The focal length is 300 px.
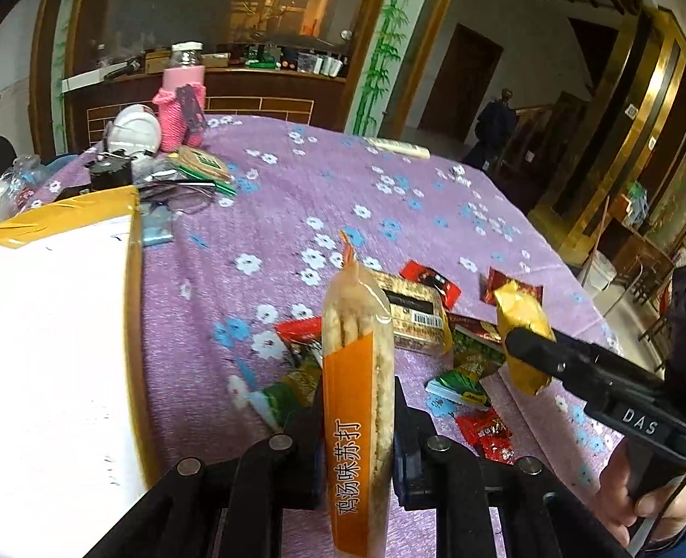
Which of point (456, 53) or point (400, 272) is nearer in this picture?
point (400, 272)

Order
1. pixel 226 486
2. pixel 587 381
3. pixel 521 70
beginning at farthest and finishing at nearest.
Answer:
pixel 521 70 → pixel 587 381 → pixel 226 486

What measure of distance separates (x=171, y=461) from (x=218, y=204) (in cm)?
27.6

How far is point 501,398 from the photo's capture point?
22.1cm

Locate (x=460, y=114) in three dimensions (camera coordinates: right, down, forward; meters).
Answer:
(1.876, -2.743, 4.172)

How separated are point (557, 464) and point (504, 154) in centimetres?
343.1

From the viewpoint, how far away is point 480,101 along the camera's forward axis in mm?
4043

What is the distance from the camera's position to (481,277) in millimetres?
350

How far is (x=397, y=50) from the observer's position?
1039 mm

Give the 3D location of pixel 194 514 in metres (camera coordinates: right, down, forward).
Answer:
(-0.035, 0.052, 0.047)

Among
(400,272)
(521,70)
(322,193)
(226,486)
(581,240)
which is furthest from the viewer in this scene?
(521,70)

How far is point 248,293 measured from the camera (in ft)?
0.794

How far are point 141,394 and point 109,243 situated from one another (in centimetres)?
17.6

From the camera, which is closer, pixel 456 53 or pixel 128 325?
pixel 128 325

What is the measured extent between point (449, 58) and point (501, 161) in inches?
89.31

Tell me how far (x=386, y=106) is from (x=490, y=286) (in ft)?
4.062

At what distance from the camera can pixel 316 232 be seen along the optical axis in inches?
12.87

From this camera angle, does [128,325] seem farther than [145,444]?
Yes

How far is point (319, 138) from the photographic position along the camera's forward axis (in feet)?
1.783

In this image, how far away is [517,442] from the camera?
18.9 centimetres

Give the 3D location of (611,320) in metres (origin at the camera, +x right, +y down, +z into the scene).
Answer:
(2.146, 0.271, 1.689)

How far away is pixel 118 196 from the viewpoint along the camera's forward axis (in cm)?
23.2

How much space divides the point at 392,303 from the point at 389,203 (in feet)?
0.711
